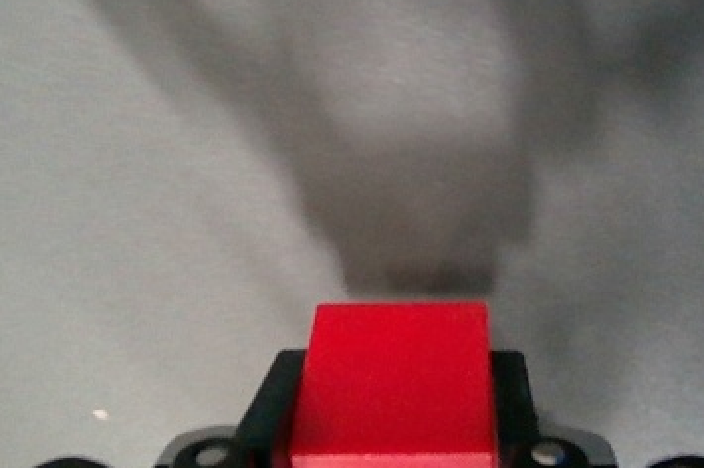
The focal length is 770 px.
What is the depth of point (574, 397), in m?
0.206
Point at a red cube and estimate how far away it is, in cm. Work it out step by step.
Pixel: (393, 405)
Endpoints: (290, 432), (496, 432)
Span in pixels = 496 − 290 = 206 px
Real span ≈ 3.5 cm
Distance = focal length × real span / span in pixels = 770 × 3.5 / 206 = 13.1 cm
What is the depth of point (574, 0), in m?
0.137
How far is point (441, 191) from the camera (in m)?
0.164
